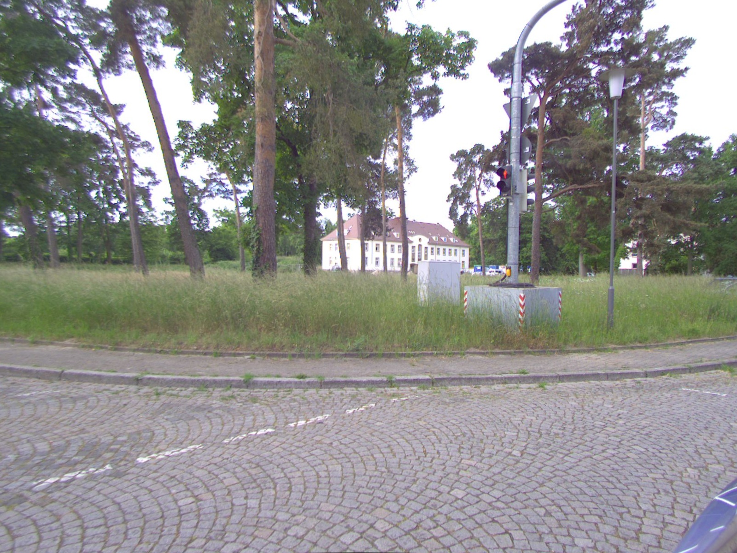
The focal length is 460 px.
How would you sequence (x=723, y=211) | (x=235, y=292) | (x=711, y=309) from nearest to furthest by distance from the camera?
(x=235, y=292), (x=711, y=309), (x=723, y=211)

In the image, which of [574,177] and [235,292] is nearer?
[235,292]

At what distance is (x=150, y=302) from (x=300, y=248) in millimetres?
12708

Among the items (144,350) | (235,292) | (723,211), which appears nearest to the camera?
(144,350)

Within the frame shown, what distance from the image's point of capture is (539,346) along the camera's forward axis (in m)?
8.30

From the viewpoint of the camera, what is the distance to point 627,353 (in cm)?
827

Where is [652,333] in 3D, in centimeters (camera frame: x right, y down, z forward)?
(577, 111, 941)

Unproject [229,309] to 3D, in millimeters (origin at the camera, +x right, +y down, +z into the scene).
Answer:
(-2552, 591, 8367)

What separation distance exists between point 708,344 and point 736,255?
83.2 metres

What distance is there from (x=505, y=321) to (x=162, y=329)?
6.18 meters

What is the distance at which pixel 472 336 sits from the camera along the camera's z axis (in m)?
8.34

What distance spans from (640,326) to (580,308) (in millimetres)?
1225

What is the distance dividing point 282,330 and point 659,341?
295 inches

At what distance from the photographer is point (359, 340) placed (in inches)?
293

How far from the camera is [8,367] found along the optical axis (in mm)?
6486

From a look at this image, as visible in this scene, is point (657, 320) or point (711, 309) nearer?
point (657, 320)

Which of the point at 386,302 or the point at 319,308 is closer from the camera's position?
the point at 319,308

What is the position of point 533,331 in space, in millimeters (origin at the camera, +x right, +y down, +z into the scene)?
(3024, 963, 8419)

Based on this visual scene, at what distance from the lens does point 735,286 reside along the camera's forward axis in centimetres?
1389

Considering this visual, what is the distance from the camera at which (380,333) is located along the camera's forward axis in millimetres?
8093

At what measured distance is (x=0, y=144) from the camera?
51.4 feet

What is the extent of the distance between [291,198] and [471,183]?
192ft

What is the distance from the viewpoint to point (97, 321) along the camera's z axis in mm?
8369
